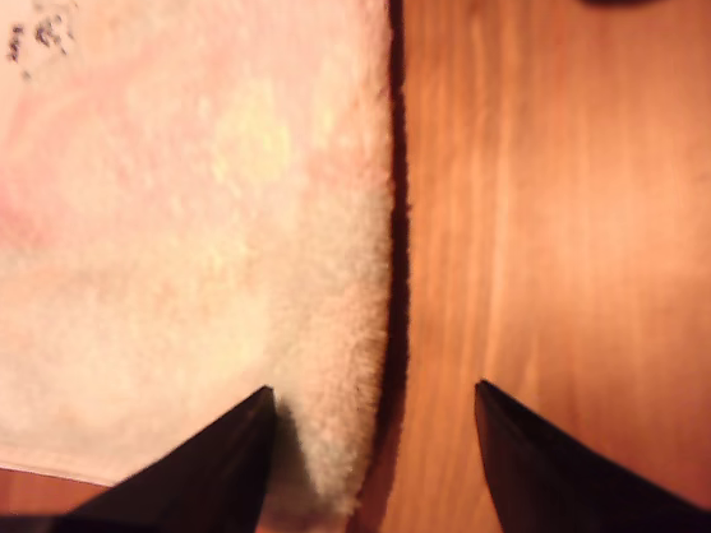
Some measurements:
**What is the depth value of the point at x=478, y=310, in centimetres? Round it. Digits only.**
14

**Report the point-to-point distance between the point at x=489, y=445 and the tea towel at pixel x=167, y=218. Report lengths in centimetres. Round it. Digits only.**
13

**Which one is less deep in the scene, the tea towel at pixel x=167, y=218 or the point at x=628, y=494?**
point at x=628, y=494

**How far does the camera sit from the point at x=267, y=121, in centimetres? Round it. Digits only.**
18

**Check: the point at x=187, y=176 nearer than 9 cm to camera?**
No.

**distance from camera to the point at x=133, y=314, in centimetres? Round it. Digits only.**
19

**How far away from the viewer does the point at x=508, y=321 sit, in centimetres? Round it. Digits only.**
14

